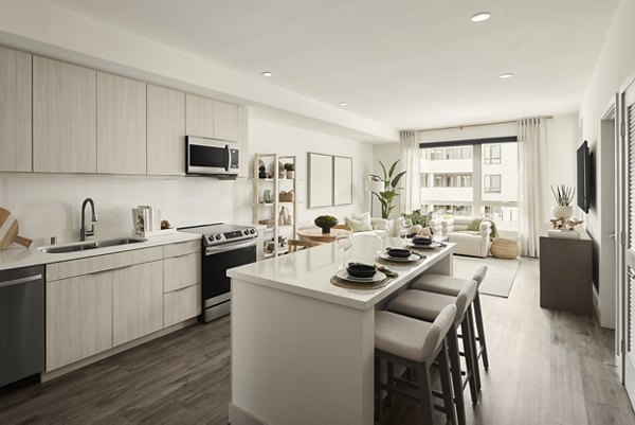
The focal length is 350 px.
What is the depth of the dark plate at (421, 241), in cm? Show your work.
Endpoints: (412, 241), (432, 241)
True size ≈ 16.0 cm
Size in pixels = 432 - 412 = 20 px
Depth = focal length · true size / size in pixels = 350 · 16.0 / 20 = 280.0 cm
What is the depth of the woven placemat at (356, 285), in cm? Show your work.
Endpoints: (330, 280), (387, 283)
True size ≈ 28.2 cm
Size in pixels = √((387 - 330)² + (283 - 280)²) = 57 px
Depth = focal length · true size / size in pixels = 350 · 28.2 / 57 = 173.2 cm
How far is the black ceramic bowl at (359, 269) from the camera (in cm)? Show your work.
Endpoints: (346, 268), (375, 273)
True size ≈ 15.4 cm
Size in pixels = √((375 - 346)² + (273 - 268)²) = 29 px
Depth = focal length · true size / size in pixels = 350 · 15.4 / 29 = 185.9 cm
